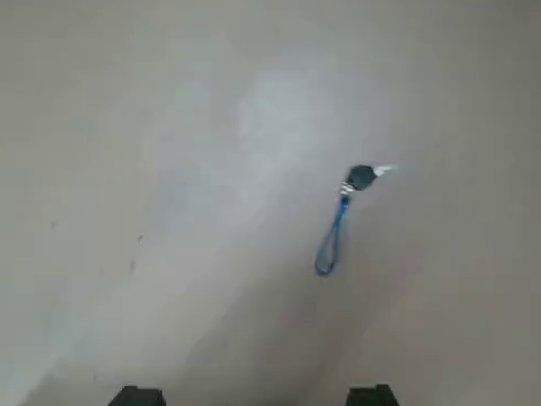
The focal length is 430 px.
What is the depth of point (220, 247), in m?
0.508
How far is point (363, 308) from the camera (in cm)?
52.2
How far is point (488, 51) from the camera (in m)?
0.472
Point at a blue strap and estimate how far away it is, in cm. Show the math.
Pixel: (327, 256)
Opposite edges: (320, 276), (347, 196)
Size in pixels = √((347 − 320)² + (276 − 196)²) = 84 px
Physical size ≈ 9.9 cm
Depth = focal length × physical size ÷ size in pixels = 430 × 9.9 ÷ 84 = 50.7 cm
